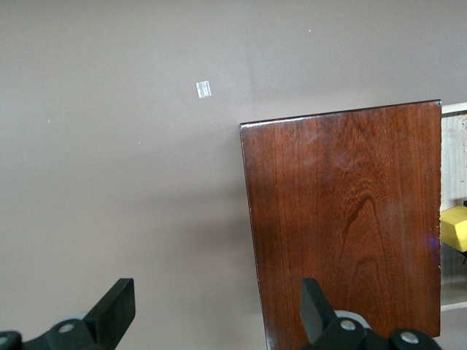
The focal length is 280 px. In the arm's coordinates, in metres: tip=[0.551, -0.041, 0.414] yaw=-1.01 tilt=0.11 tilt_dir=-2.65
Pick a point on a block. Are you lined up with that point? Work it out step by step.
Block: pixel (454, 228)
Where the gripper would land: (232, 167)
Error right in the picture ≈ 0.343 m
Error up in the picture ≈ -0.075 m
Picture right, in the arm's axes = (cos(yaw), sin(yaw)) = (cos(-1.01), sin(-1.01)) = (0.532, -0.847)
Picture up, in the arm's axes = (-sin(yaw), cos(yaw)) = (0.847, 0.532)
Move = error right * picture right + error up * picture up = 0.343 * (0.532, -0.847) + (-0.075) * (0.847, 0.532) = (0.119, -0.330) m
Goal = tip + move = (0.551, -0.041) + (0.119, -0.330) = (0.670, -0.371) m
Length of the move = sqrt(0.119^2 + (-0.330)^2) = 0.351 m
Lined up (within 0.02 m)? 0.351 >= 0.02, so no
